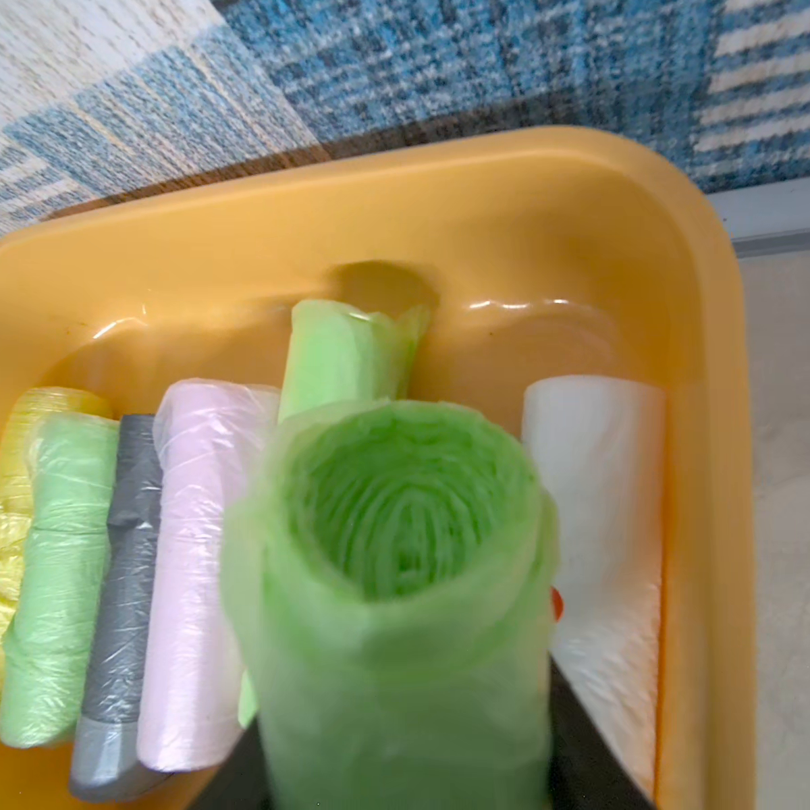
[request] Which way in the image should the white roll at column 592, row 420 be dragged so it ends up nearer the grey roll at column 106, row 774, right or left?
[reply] left
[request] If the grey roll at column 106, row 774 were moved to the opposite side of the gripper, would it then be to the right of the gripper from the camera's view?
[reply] yes
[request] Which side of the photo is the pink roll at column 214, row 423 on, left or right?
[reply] left
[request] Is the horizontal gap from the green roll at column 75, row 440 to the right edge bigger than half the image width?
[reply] yes
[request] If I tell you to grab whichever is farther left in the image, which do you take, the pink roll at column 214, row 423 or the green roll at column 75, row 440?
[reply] the green roll
